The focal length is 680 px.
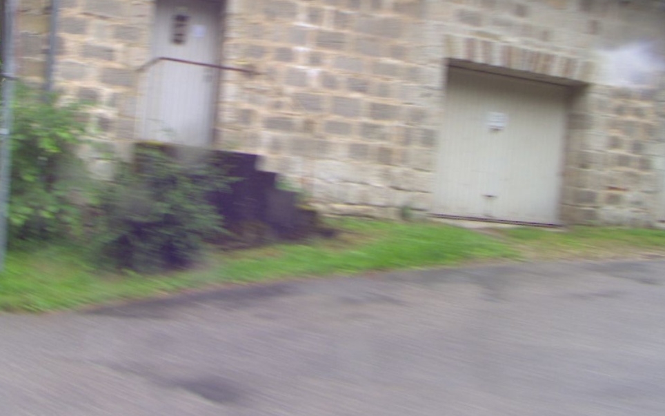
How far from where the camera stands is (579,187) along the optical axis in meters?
11.5

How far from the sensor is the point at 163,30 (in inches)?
344

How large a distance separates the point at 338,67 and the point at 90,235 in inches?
156

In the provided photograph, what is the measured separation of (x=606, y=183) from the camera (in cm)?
1162

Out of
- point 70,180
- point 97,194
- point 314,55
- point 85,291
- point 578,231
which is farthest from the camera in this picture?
point 578,231

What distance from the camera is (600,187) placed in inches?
456

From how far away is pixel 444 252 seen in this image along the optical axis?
26.5 ft

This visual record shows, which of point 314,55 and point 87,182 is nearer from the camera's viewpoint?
point 87,182

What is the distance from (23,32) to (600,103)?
8.73m

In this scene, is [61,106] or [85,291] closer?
[85,291]

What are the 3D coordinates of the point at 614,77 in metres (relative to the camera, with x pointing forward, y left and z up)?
(11.56, -4.39, 2.00)

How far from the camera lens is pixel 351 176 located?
376 inches

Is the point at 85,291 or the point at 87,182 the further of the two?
the point at 87,182

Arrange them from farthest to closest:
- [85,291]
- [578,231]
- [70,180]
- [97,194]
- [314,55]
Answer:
[578,231]
[314,55]
[70,180]
[97,194]
[85,291]

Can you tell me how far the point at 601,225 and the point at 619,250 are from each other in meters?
1.86

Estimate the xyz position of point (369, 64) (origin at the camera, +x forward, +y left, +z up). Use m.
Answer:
(9.52, -0.48, 1.90)

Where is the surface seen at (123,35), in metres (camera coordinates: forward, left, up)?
(8.02, 2.55, 2.03)

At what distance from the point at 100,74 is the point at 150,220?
7.82 feet

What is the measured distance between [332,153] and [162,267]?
338cm

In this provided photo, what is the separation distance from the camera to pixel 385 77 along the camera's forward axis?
31.8ft

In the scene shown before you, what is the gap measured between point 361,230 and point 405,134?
1.85 metres

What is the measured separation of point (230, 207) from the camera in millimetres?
7518

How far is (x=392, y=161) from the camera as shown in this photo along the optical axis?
984cm
